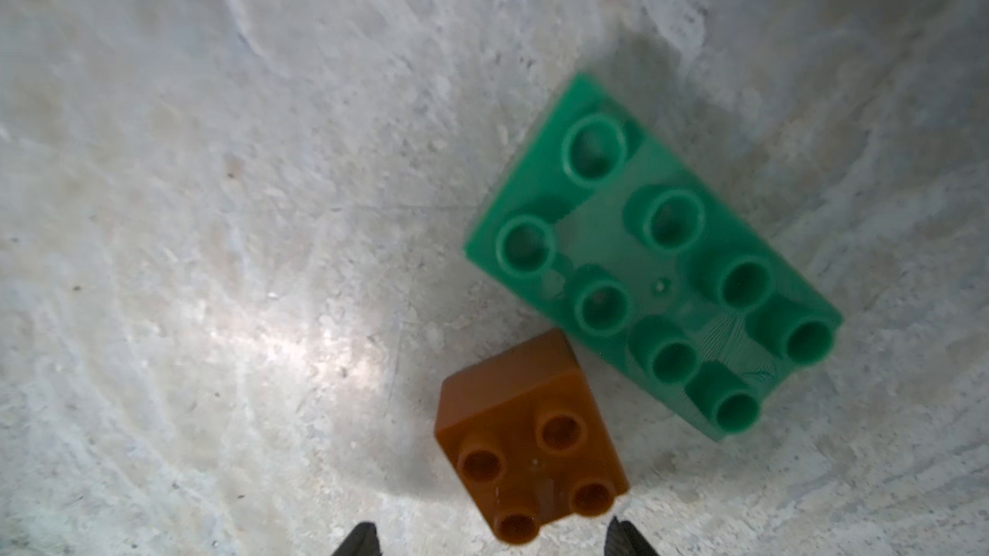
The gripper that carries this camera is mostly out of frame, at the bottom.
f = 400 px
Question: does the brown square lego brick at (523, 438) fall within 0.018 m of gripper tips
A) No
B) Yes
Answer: A) No

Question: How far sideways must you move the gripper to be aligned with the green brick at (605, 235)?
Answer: Right by 2.0 cm

